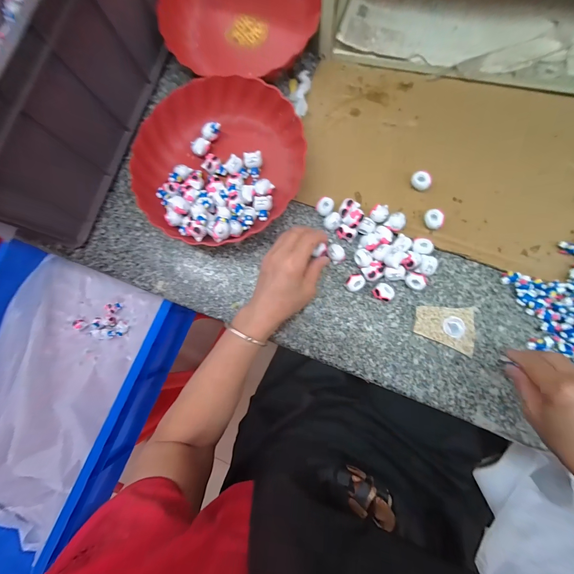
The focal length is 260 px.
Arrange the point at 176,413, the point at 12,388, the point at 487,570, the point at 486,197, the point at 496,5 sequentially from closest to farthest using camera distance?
the point at 176,413, the point at 486,197, the point at 496,5, the point at 12,388, the point at 487,570

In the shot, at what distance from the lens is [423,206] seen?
359 mm

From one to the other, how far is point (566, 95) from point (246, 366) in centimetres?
57.2

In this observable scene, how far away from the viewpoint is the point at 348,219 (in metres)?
0.34

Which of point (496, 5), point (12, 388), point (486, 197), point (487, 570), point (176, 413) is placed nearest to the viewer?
point (176, 413)

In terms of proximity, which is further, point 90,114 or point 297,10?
point 297,10

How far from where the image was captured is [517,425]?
31.4 cm

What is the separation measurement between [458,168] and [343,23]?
10.88 inches

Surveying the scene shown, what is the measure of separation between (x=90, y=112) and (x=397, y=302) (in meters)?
0.50

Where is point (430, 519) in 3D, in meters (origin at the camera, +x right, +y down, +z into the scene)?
(0.198, 0.320, 0.357)

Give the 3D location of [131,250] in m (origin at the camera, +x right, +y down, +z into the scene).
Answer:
(-0.241, -0.057, 0.403)

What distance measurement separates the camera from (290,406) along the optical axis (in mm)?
395

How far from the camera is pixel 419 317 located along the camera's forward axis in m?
0.34

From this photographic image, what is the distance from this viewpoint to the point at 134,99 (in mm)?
416

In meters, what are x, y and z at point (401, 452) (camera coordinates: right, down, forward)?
(0.178, 0.258, 0.404)

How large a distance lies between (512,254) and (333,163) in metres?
0.27

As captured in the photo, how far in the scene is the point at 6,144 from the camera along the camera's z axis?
28.1 cm

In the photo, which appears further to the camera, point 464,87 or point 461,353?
point 464,87

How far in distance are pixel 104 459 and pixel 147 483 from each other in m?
0.38

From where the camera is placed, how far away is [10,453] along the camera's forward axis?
0.56 metres

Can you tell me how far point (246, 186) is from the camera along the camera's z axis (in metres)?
0.37

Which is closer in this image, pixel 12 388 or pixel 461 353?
pixel 461 353

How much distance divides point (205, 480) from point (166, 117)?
19.57 inches
